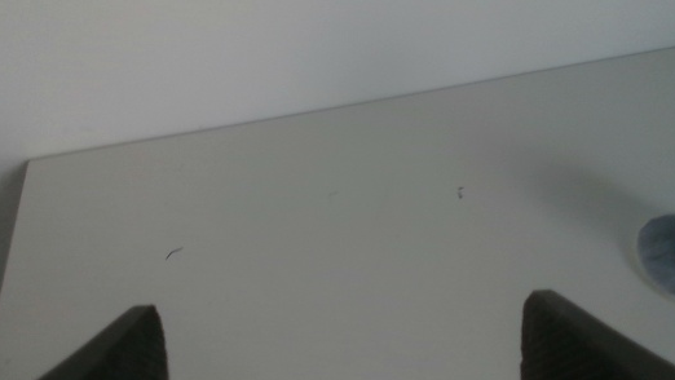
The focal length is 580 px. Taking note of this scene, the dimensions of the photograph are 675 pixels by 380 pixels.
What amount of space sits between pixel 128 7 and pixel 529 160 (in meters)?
0.386

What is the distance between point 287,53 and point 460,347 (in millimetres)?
309

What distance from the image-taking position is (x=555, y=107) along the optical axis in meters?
0.603

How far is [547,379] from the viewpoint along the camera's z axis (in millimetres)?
107

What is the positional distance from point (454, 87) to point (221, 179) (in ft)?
0.872

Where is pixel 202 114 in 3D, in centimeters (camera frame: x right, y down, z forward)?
(-13.7, -7.7, 59.3)

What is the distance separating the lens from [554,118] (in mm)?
594

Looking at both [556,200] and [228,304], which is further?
[556,200]

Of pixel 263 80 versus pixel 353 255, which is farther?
pixel 263 80

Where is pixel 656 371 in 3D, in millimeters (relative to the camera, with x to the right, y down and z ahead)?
(46, 26, 85)

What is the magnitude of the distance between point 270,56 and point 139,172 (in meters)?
0.172

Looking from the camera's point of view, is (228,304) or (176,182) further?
(176,182)

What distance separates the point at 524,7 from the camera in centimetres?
57.0

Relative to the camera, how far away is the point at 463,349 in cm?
43.0

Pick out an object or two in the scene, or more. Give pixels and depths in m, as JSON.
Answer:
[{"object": "mat", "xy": [664, 252], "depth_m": 0.469}]

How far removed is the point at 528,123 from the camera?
23.26 inches

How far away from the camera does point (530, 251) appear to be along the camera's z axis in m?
0.489

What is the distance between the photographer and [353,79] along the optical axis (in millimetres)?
596
